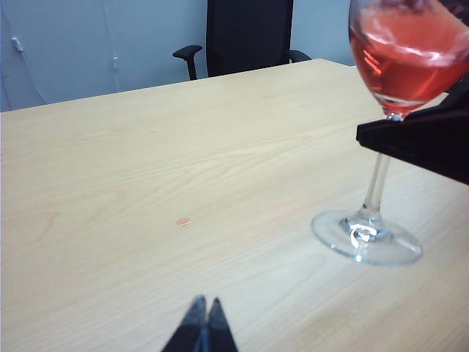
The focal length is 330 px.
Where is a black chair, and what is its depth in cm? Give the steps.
Pixel: (250, 33)
Opposite edges: (206, 38), (289, 38)
Size in pixels = 289 - 206 = 83 px
Actual size ≈ 44.5 cm
Distance from the camera = focal length · actual size / size in pixels = 330 · 44.5 / 83 = 176.9 cm
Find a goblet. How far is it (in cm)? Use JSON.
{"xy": [406, 64], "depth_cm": 16.8}
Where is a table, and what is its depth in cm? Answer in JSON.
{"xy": [146, 161], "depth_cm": 44.8}
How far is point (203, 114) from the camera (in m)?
0.59
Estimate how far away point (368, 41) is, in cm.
17.5
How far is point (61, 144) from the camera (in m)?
0.49
